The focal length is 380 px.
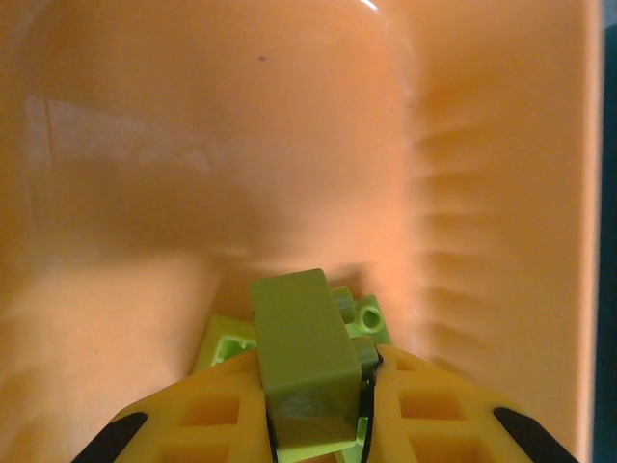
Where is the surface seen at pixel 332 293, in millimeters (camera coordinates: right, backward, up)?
(5, -89, -15)

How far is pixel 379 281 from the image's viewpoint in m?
0.151

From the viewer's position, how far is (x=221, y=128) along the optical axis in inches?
4.81

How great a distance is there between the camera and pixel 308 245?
0.454 feet

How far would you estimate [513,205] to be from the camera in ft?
0.389

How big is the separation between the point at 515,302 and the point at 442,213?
0.041m

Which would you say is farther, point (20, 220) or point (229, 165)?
point (229, 165)

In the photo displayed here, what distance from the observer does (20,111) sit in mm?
99

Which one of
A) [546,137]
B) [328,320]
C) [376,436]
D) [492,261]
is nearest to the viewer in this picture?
[376,436]

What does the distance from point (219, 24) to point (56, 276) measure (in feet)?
0.297

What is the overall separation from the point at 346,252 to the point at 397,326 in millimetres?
41

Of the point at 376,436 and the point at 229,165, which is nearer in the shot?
the point at 376,436

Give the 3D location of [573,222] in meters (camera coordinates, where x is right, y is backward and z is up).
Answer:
(0.073, -0.105, 0.003)

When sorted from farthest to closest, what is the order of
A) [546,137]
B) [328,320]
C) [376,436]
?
1. [546,137]
2. [328,320]
3. [376,436]

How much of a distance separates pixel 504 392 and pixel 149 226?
5.16 inches

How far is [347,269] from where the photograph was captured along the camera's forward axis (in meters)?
0.145

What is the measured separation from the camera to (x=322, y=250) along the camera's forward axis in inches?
5.54

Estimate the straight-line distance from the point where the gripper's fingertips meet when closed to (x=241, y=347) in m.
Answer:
0.036

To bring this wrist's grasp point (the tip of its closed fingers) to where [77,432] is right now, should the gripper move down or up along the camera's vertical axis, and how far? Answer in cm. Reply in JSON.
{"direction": "down", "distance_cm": 2.6}

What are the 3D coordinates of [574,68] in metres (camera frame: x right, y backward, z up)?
(0.070, -0.099, 0.044)

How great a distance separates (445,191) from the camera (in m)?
0.140

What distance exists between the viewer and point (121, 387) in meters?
0.118

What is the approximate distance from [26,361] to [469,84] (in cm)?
15.7

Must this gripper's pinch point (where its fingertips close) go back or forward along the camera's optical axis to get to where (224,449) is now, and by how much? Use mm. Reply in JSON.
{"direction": "back", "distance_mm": 40}

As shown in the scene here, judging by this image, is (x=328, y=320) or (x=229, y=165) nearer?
(x=328, y=320)

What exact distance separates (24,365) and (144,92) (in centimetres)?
8.4

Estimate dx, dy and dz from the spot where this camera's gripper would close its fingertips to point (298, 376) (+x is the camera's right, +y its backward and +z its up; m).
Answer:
(-0.004, 0.023, 0.007)
